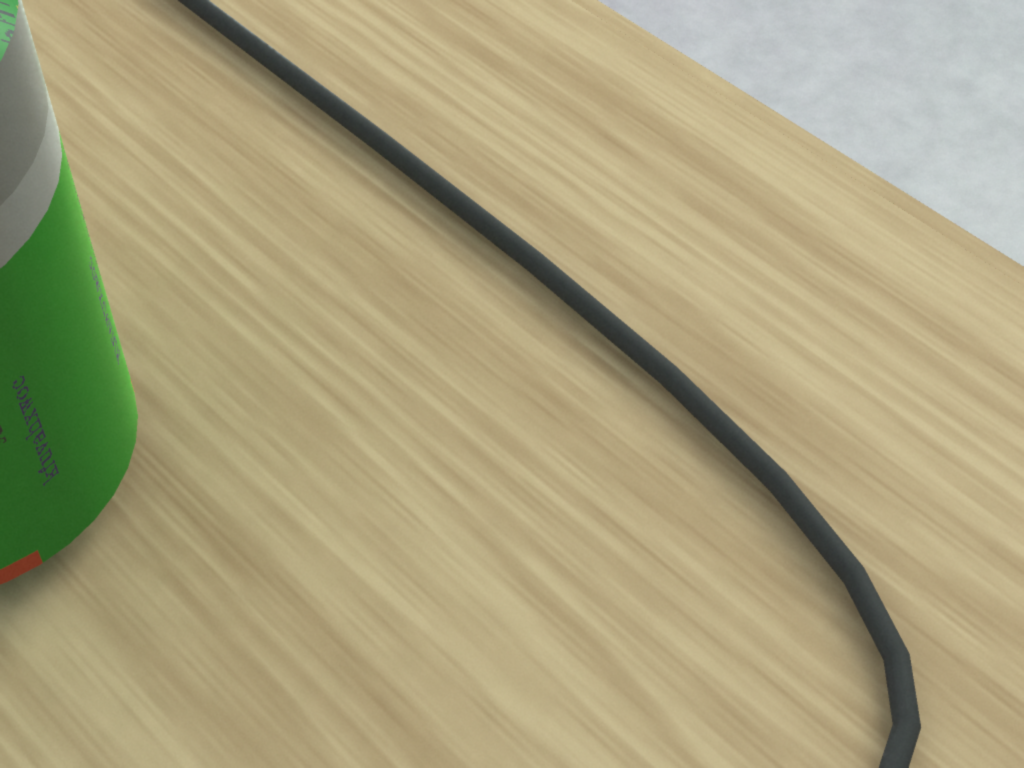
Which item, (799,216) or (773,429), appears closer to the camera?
(773,429)

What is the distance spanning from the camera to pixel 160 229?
0.305m

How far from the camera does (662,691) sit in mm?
243

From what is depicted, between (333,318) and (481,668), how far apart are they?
0.075 meters

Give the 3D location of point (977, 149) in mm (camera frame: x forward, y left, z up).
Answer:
(2604, -731, 368)

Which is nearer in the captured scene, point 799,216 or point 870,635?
point 870,635

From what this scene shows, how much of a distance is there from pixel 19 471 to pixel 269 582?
0.042 metres

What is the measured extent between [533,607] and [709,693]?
3.0cm

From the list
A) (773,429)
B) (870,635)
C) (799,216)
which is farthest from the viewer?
(799,216)

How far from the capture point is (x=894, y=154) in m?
2.598

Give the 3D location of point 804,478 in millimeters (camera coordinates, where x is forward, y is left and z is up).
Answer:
(267, -47, -15)

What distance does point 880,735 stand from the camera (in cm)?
23.8

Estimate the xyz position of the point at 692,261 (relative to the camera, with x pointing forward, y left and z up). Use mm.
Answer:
(299, -32, 22)

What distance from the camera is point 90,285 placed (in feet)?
0.783

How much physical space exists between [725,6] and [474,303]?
2.652 m

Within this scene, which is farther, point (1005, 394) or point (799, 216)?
point (799, 216)

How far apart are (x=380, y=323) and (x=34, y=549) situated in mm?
73

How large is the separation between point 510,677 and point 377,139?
4.60 inches

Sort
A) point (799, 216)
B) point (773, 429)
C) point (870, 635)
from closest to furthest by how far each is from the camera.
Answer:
point (870, 635), point (773, 429), point (799, 216)

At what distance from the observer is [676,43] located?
2.778m

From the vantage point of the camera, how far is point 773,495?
0.264 m

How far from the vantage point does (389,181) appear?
31.3 centimetres

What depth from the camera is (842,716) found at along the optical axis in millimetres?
240
